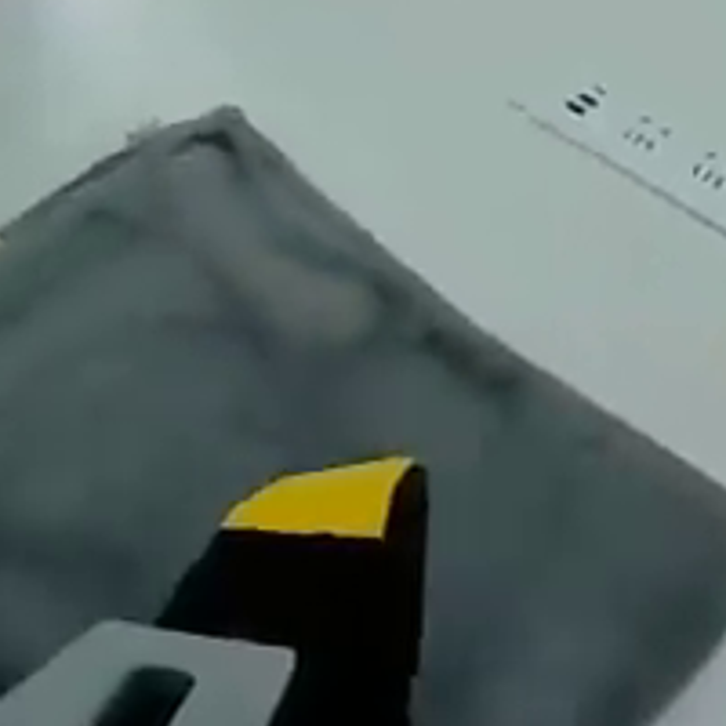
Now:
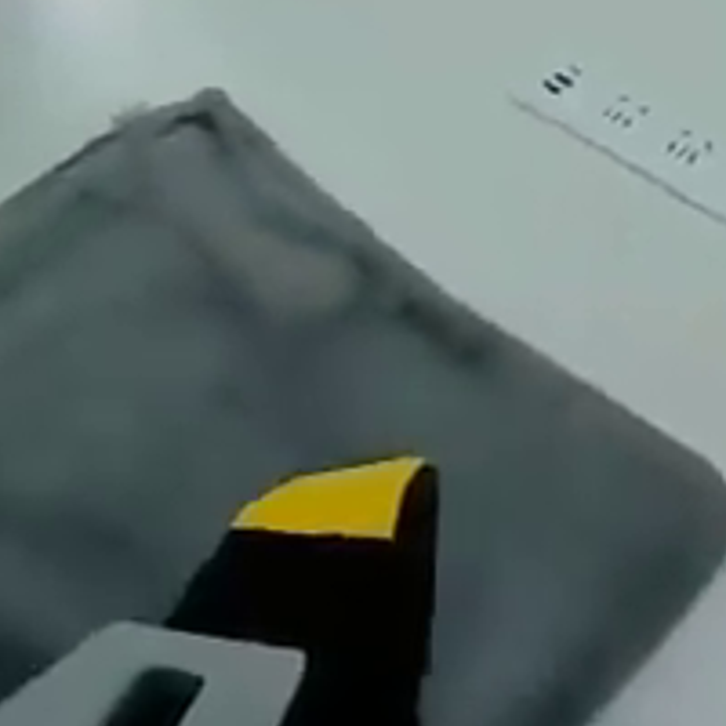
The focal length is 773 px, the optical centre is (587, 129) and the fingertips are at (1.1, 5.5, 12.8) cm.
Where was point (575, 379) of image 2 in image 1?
[604, 413]
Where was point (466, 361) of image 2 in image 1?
[492, 392]
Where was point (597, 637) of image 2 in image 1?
[623, 676]
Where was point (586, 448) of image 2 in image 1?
[612, 483]
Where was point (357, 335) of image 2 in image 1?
[378, 364]
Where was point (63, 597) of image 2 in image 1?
[75, 620]
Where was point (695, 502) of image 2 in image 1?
[722, 537]
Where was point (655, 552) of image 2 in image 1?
[682, 589]
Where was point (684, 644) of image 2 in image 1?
[709, 682]
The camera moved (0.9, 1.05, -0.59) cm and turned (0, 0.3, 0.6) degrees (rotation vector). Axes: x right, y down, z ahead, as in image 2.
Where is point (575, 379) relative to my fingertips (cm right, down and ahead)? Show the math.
Match in image 1: (604, 413)
Lens distortion: too large to triangulate
Depth by eye ~ 27.1 cm
Right of the camera ~ -0.5 cm
Down from the camera ~ 9.1 cm
From the fingertips = (right, down, depth) - fingertips = (-0.5, 9.1, 27.1) - (1.1, 5.5, 12.8) = (-1.6, 3.6, 14.3) cm
Would the fingertips close on that exact spot? no
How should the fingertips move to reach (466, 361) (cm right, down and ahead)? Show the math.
Match in image 1: (492, 392)
Lens distortion: too large to triangulate
Depth by eye ~ 28.2 cm
Right of the camera ~ -4.6 cm
Down from the camera ~ 8.8 cm
From the fingertips = (right, down, depth) - fingertips = (-4.6, 8.8, 28.2) - (1.1, 5.5, 12.8) = (-5.7, 3.3, 15.4) cm
Would the fingertips close on that exact spot? no
